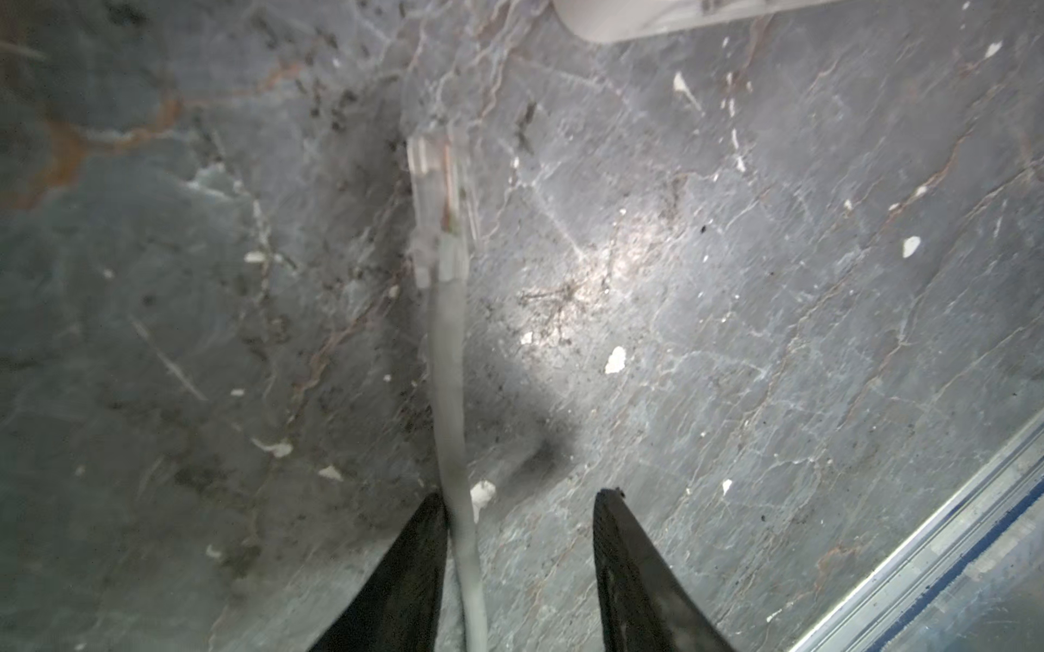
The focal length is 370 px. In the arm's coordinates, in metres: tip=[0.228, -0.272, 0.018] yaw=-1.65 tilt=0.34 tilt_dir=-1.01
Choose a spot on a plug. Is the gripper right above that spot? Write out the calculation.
Plug: at (441, 191)
Going straight down, the gripper lands at: (508, 493)
Offset right in the picture ≈ -0.015 m
Offset up in the picture ≈ 0.076 m
Picture right, in the arm's axes = (cos(yaw), sin(yaw)) = (cos(-1.65), sin(-1.65)) = (-0.079, -0.997)
Picture up, in the arm's axes = (-sin(yaw), cos(yaw)) = (0.997, -0.079)
Move = offset right × picture right + offset up × picture up = -0.015 × (-0.079, -0.997) + 0.076 × (0.997, -0.079) = (0.077, 0.009) m
New position = tip + move = (0.228, -0.272) + (0.077, 0.009) = (0.305, -0.263) m
Distance to move = √(0.077² + 0.009²) = 0.078 m
Lined up (within 0.02 m)? 0.078 ≥ 0.02, so no
